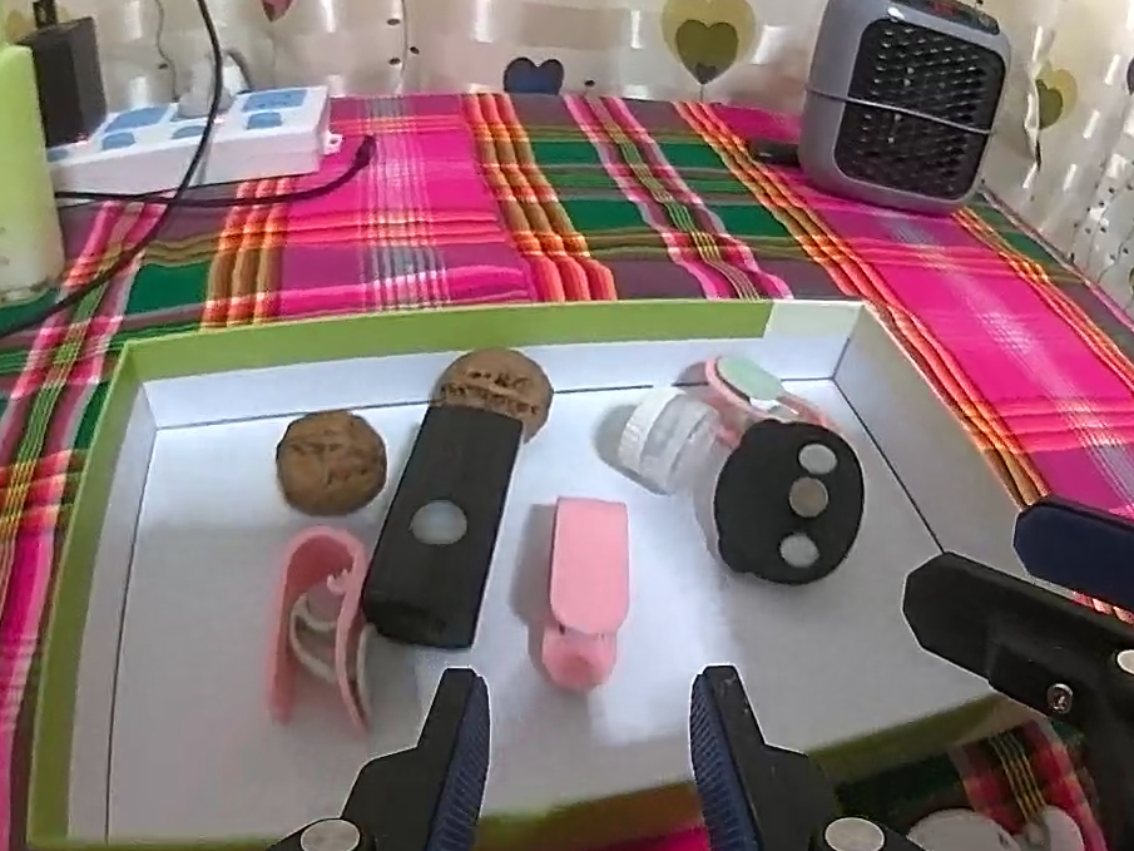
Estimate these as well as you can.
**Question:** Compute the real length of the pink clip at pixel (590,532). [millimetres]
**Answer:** 47

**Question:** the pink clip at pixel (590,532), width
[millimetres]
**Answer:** 17

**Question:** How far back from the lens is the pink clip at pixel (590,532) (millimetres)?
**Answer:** 183

